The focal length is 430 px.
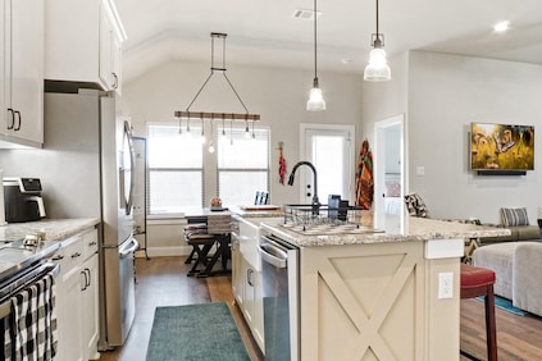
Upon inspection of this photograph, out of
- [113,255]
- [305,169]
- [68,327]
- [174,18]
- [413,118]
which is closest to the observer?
[68,327]

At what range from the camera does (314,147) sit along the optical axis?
727cm

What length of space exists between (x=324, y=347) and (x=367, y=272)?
394mm

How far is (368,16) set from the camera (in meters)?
4.69

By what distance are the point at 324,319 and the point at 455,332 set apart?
705 mm

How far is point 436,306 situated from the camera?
2002 millimetres

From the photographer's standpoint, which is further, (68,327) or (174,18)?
(174,18)

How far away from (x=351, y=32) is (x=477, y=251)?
3.01m

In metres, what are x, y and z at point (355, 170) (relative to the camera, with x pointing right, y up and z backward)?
(1.49, 0.17, -7.32)

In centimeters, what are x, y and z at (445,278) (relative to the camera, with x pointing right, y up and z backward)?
(86, -48, -201)

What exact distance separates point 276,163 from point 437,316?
5.24 m

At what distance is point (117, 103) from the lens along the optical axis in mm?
3163

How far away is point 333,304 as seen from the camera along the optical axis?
1.92m

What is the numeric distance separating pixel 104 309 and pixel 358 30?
13.4 feet

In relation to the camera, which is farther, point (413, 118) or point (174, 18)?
point (413, 118)

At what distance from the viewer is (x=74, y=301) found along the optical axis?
2541mm

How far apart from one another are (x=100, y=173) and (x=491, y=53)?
18.3ft

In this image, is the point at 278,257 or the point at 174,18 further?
the point at 174,18

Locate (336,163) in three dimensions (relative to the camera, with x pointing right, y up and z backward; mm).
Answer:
(1161, 301, -7364)

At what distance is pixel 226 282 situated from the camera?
511 cm

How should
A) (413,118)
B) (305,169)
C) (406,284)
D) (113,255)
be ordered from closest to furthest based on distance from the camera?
(406,284), (113,255), (413,118), (305,169)

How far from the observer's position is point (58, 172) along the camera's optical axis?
3.07 m

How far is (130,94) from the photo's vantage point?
672 centimetres
